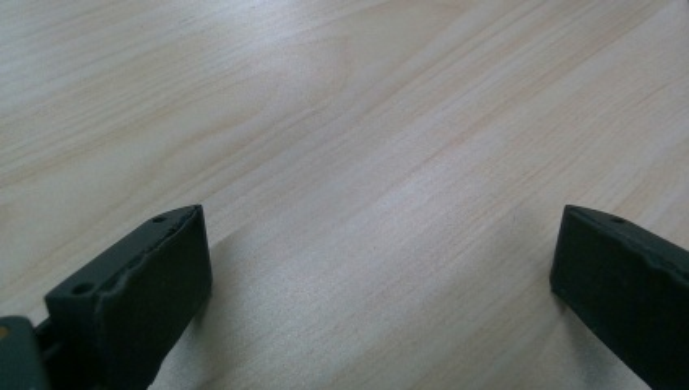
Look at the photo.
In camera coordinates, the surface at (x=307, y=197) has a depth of 4 inches.
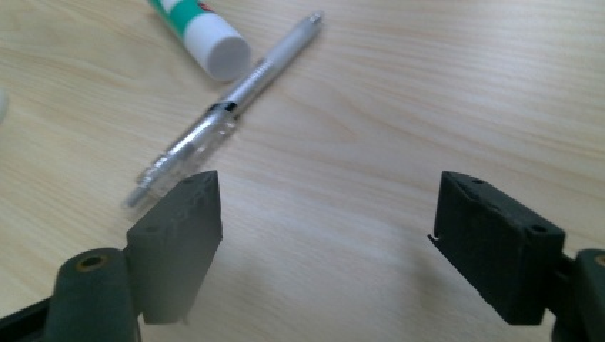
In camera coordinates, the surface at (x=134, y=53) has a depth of 7 inches.
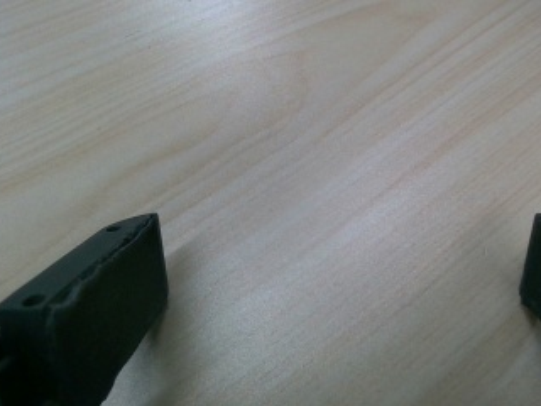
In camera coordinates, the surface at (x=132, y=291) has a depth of 3 inches.
